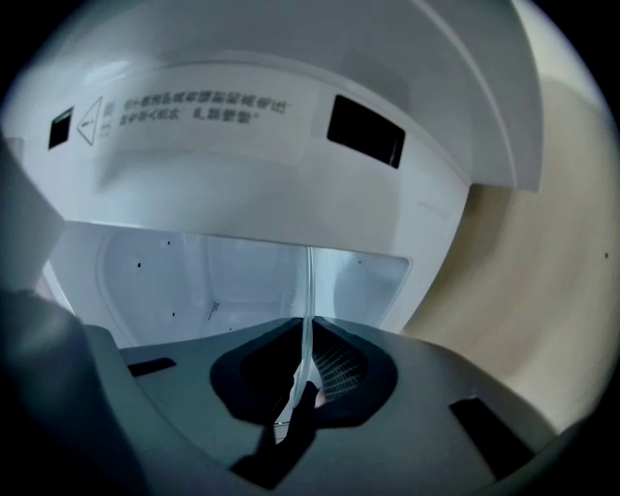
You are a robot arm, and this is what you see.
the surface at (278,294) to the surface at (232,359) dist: 26.9 cm
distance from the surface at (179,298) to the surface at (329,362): 27.0 cm
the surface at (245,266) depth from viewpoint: 27.6 cm
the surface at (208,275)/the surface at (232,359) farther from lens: The surface at (208,275)
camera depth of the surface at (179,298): 19.7 cm
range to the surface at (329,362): 6.6 cm
